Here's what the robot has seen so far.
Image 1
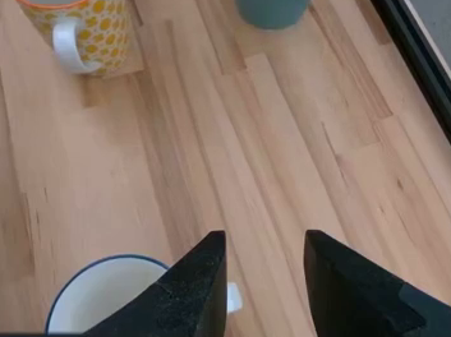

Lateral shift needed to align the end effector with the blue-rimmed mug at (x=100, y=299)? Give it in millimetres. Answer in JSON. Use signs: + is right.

{"right_mm": -84}

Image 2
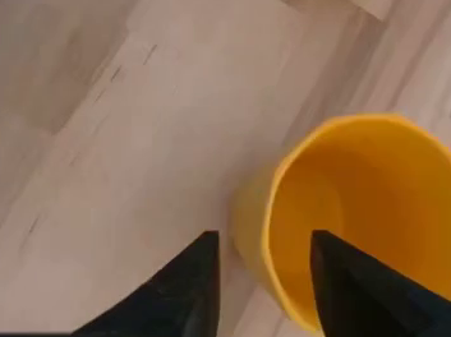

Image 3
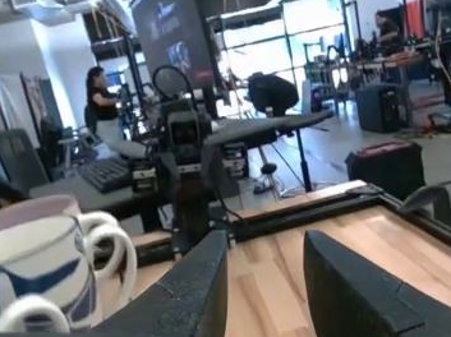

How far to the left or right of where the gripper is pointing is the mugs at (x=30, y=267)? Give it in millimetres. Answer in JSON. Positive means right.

{"right_mm": -123}

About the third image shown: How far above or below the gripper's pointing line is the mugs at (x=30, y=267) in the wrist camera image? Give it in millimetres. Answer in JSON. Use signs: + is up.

{"up_mm": -74}

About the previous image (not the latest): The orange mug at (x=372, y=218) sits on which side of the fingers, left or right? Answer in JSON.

{"result": "right"}

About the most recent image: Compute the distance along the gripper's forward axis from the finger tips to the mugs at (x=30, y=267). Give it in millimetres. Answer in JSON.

{"result_mm": 102}

